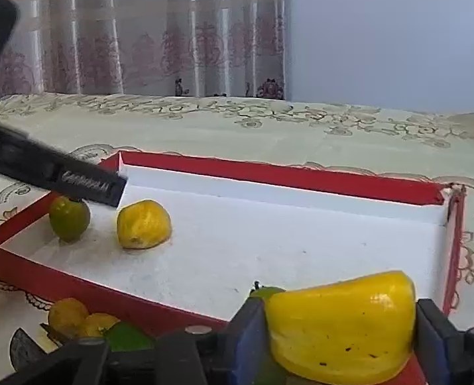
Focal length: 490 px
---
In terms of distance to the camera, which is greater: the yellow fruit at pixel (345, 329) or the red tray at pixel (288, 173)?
The red tray

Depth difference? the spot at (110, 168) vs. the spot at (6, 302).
14.3 centimeters

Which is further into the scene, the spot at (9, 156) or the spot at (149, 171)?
The spot at (149, 171)

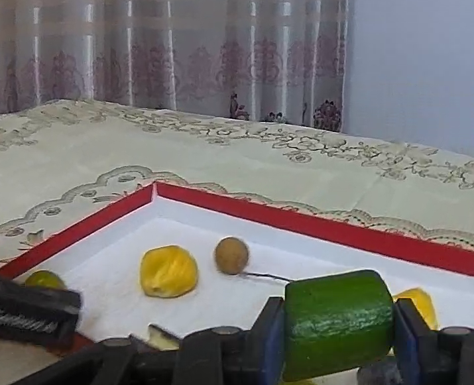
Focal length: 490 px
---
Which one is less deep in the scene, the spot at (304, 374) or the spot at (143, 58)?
The spot at (304, 374)

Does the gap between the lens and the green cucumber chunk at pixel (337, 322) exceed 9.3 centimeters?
Yep

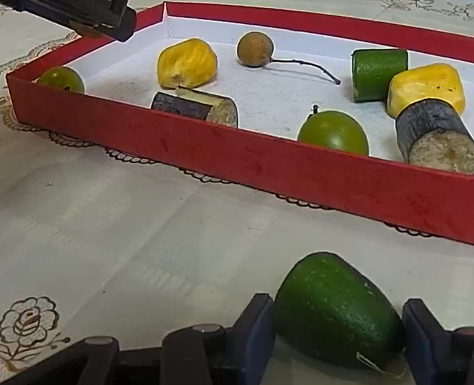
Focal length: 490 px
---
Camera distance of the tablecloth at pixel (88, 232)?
22.0 centimeters

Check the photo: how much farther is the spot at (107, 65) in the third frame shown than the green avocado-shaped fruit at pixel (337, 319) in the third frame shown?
25.0 centimeters

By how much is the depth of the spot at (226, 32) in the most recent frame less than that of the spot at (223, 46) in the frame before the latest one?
80.5 centimeters

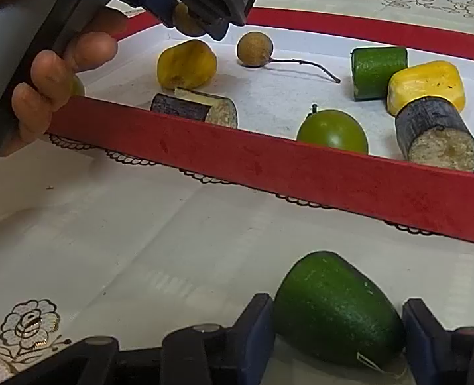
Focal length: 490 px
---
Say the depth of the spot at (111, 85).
35.7 centimeters

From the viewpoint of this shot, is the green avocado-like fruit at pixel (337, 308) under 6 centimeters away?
Nope

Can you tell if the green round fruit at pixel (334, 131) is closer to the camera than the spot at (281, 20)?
Yep

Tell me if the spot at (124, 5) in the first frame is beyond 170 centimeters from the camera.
Nope

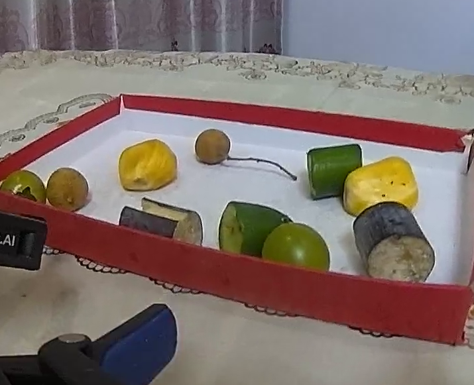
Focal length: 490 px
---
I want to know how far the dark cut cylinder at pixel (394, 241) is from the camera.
23.0 centimeters

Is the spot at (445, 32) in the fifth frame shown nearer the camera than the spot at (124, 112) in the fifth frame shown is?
Nope

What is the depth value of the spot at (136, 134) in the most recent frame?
44.6 centimeters

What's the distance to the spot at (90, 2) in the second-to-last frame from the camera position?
19.8 centimeters

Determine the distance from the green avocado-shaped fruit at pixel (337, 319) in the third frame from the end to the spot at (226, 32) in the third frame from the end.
32.7 centimeters

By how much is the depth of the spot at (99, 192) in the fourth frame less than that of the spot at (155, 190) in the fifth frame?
10.0 centimeters

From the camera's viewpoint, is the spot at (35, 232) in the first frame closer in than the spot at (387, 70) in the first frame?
Yep

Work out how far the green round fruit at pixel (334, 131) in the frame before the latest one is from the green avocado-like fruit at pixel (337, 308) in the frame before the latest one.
10.9 centimeters

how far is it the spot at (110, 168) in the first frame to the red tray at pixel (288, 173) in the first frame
17.4 centimeters

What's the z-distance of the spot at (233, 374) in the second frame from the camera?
9.0 centimeters

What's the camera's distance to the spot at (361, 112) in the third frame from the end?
30.0 centimeters

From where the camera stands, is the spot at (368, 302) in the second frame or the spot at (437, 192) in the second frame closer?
The spot at (368, 302) in the second frame

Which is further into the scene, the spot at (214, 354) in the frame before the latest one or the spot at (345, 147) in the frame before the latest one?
The spot at (345, 147) in the frame before the latest one

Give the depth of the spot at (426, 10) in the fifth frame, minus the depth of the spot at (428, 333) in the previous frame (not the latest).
102.0 centimeters

